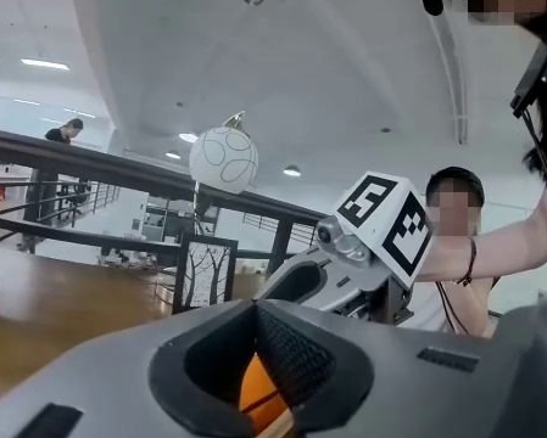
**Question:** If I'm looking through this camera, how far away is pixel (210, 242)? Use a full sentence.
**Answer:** The estimated depth of pixel (210, 242) from the camera is 1.1 feet.

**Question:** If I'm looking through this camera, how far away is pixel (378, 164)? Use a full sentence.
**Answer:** The estimated depth of pixel (378, 164) from the camera is 14.8 feet.

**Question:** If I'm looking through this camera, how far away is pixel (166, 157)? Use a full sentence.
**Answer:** The estimated depth of pixel (166, 157) from the camera is 17.5 feet.

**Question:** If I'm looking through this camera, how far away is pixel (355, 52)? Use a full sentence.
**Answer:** The estimated depth of pixel (355, 52) from the camera is 6.4 feet.

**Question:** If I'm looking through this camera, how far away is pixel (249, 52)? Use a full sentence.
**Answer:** The estimated depth of pixel (249, 52) from the camera is 7.2 feet.

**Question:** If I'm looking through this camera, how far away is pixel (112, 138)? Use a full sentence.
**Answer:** The estimated depth of pixel (112, 138) from the camera is 10.2 feet.

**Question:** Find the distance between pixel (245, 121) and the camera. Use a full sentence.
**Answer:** The z-distance from the camera to pixel (245, 121) is 12.7 feet.

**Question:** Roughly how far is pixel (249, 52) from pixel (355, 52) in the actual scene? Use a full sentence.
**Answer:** The segment joining pixel (249, 52) and pixel (355, 52) has a length of 5.2 feet.

